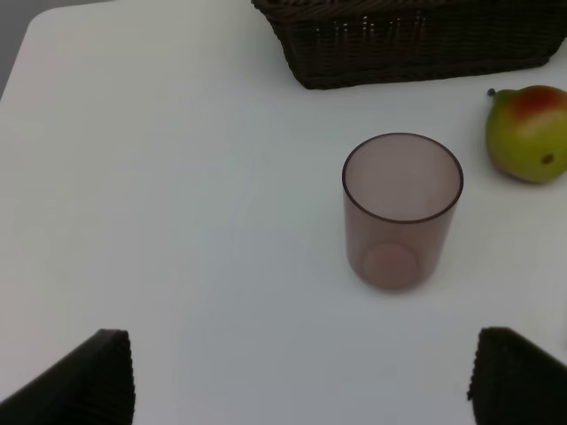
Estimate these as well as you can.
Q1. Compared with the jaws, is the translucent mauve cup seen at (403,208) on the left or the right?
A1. right

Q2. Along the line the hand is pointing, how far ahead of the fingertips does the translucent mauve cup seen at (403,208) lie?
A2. 21.1 centimetres

